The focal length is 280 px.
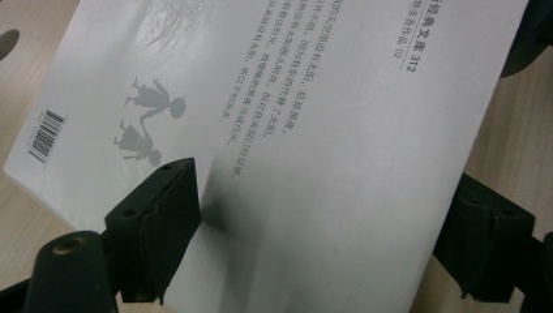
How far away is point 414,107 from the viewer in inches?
2.81

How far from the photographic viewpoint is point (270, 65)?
91 mm

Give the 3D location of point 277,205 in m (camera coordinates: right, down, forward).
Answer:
(0.000, 0.014, 0.082)

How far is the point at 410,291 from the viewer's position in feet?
0.219

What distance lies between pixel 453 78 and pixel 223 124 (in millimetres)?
66

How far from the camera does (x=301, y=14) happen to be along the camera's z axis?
0.089 m

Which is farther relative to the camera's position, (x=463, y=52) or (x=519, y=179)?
(x=519, y=179)

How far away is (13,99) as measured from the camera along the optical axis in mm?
264

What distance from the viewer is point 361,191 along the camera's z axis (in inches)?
2.88

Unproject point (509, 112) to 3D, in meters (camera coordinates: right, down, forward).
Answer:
(0.107, -0.020, 0.130)

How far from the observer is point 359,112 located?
7.7 cm

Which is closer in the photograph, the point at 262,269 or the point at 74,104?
the point at 262,269

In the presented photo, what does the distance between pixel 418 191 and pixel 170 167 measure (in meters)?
0.069

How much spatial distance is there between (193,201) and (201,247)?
0.015 meters

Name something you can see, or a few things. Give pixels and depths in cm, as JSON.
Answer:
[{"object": "white cover", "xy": [313, 162], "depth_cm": 7.9}]

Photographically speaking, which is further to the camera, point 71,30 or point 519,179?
point 71,30

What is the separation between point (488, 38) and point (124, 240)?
0.315 ft

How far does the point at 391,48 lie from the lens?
0.076 metres
